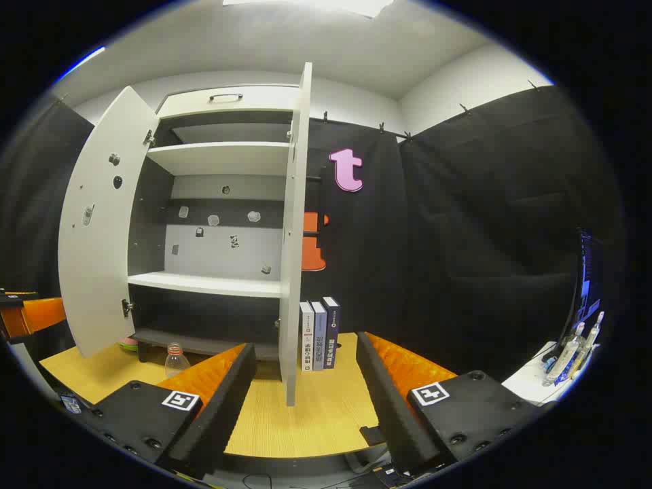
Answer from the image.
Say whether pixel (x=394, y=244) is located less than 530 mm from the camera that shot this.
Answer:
no
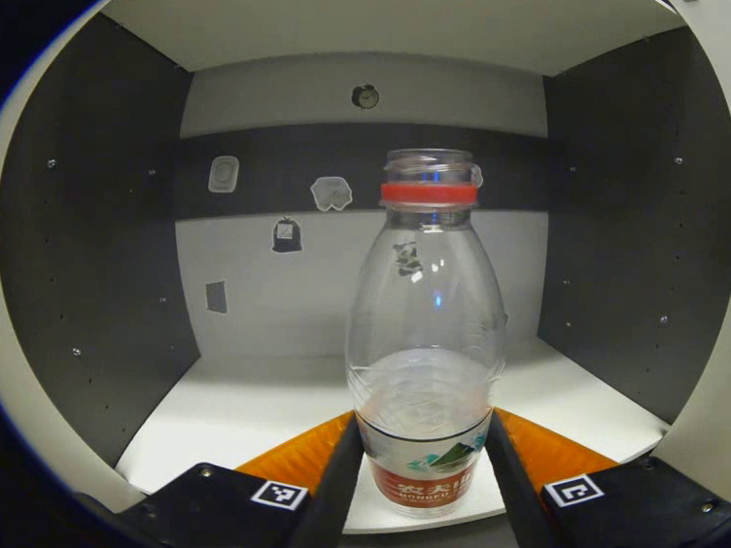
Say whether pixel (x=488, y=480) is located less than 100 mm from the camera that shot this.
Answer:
no
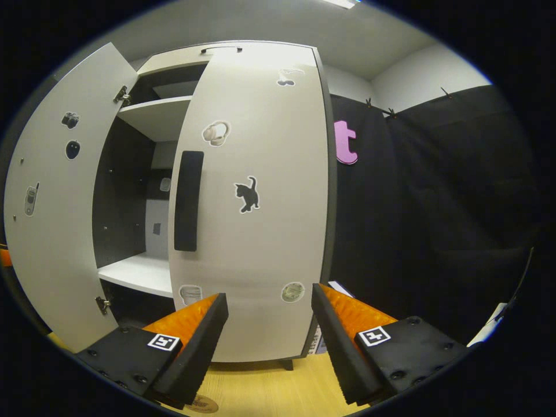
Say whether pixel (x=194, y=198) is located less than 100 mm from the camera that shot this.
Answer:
no
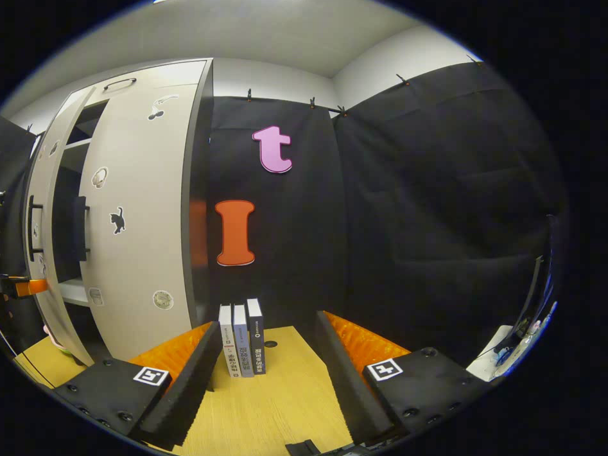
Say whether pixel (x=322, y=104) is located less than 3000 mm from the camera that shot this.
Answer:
yes
